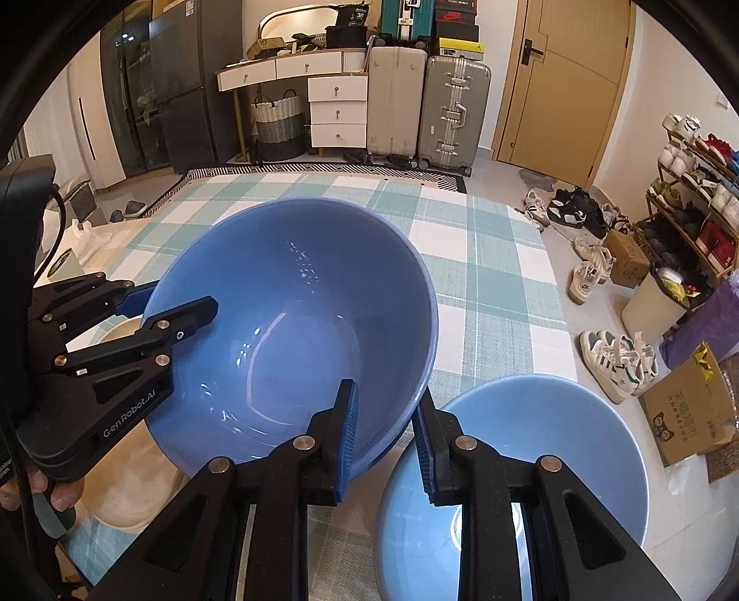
The extra depth of point <386, 134> over point <302, 472> is five feet.
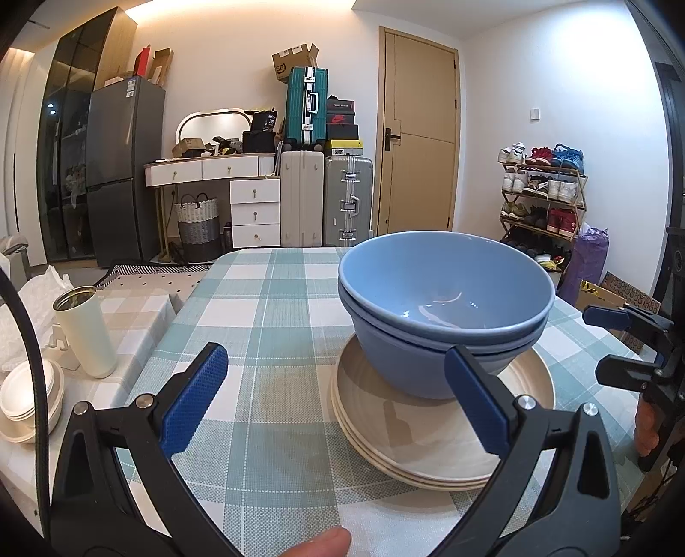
The extra depth of point <116, 313> over point <140, 391> is one foot.
